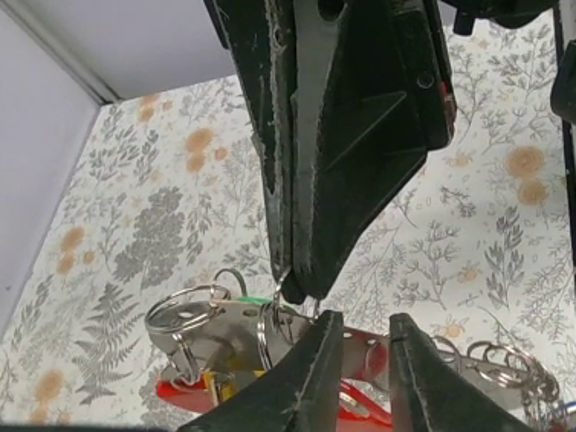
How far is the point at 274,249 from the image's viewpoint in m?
0.160

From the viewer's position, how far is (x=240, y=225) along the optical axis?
2.373 ft

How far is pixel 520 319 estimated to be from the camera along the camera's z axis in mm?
498

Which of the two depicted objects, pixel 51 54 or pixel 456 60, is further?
pixel 51 54

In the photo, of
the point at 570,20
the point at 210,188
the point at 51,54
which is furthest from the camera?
the point at 51,54

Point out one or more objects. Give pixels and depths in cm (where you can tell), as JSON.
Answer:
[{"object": "blue tag", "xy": [575, 414]}, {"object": "red strap", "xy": [365, 426]}, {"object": "grey fob", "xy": [226, 336], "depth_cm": 16.1}]

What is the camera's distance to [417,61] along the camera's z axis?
0.193 meters

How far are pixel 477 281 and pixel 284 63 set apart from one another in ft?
1.379

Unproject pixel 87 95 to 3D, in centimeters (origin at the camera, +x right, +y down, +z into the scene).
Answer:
(-32.1, -19.5, 103.3)

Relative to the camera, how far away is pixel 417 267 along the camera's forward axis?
0.576 meters

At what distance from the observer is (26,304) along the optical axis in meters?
0.826

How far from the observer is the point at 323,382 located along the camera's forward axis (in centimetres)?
9.9

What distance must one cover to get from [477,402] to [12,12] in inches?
38.94

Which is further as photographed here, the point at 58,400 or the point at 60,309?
the point at 60,309

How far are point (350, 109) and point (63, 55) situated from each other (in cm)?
89.9

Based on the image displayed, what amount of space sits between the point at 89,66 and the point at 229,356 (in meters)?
0.944

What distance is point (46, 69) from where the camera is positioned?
970 mm

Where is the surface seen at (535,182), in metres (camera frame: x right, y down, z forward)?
(0.246, -0.034, 0.566)
